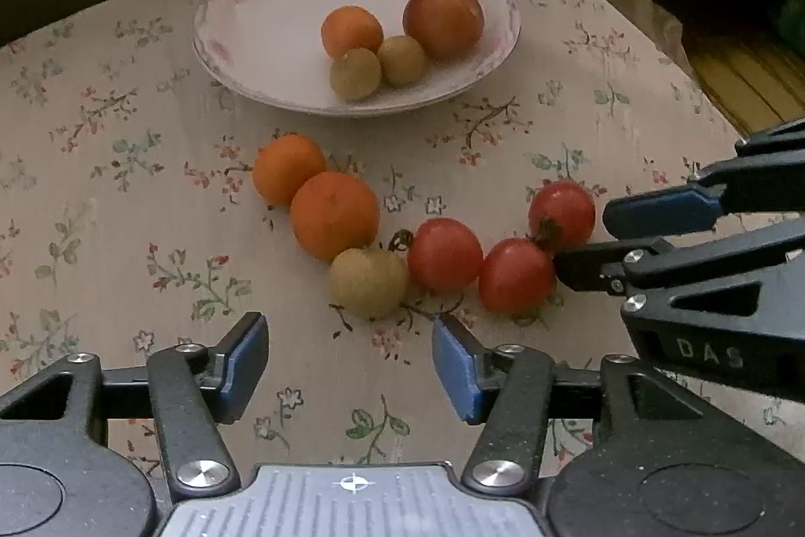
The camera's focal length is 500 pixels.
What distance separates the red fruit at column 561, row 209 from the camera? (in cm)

18.9 cm.

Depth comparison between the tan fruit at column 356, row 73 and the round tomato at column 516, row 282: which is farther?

The tan fruit.

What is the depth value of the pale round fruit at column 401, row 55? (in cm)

24.2 cm.

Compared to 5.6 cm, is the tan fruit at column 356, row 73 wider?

No.

